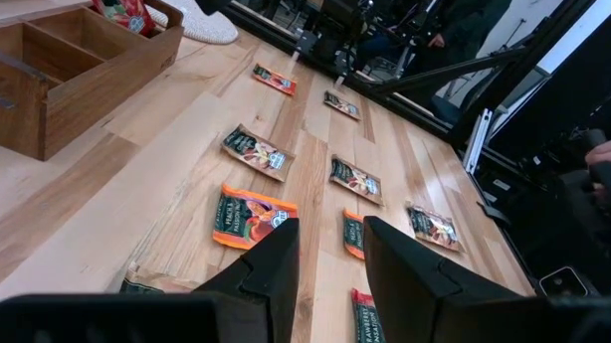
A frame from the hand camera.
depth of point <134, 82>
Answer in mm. I'd say 321 millimetres.
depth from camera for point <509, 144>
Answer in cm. That's 259.0 centimetres.
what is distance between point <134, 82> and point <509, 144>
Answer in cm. Approximately 290.9 centimetres.
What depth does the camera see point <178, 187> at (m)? Somewhere near 0.266 metres.
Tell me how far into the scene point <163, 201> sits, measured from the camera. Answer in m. That's 0.247 metres.
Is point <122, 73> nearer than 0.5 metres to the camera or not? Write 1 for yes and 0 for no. 1
